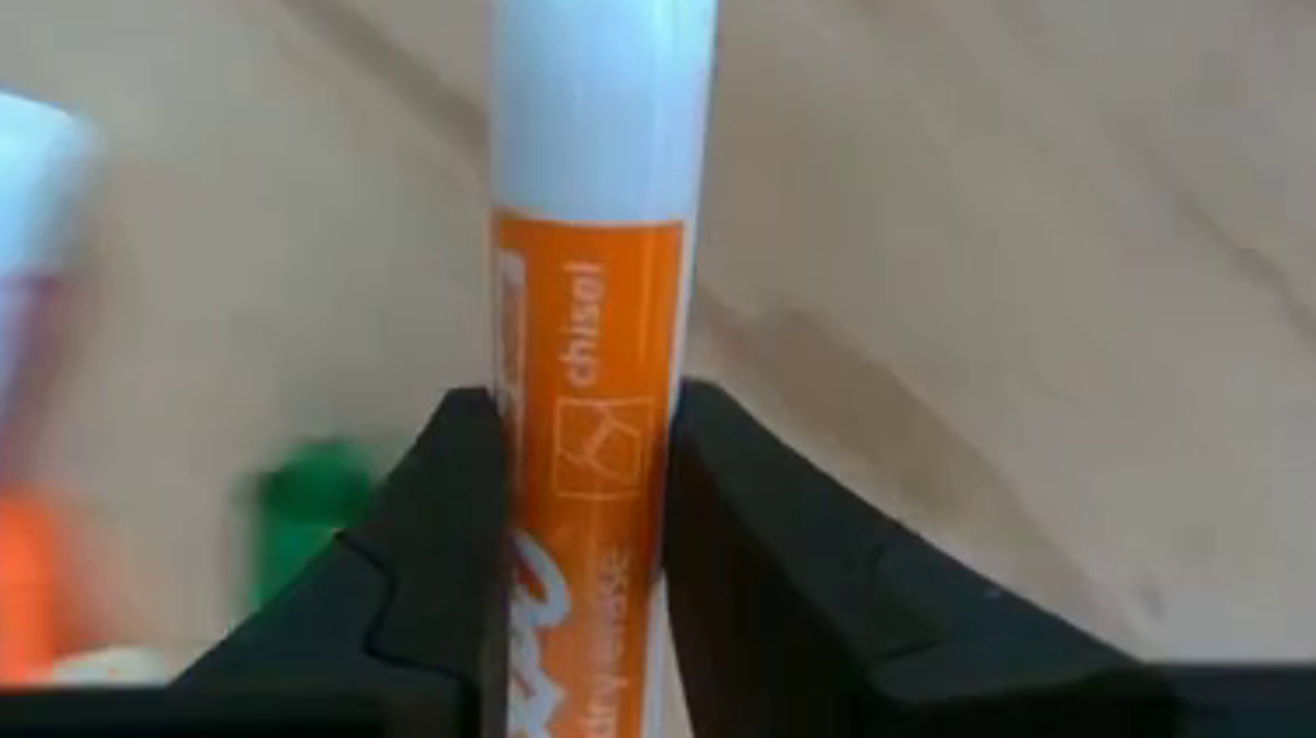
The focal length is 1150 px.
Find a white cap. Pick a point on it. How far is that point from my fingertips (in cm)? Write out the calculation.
Where the fingertips would meet: at (605, 451), depth ≈ 10.9 cm
White cap: at (603, 26), depth ≈ 8.8 cm
Forward = object depth − fingertip depth = 8.8 − 10.9 = -2.1 cm
Right of the fingertips ≈ -0.2 cm
Down from the fingertips ≈ -3.6 cm
Straight-line distance = √(forward² + right² + down²) = √((-2.1)² + (-0.2)² + (-3.6)²) = 4.2 cm
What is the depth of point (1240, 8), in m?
0.116
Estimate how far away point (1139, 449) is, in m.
0.128
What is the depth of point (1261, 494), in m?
0.125
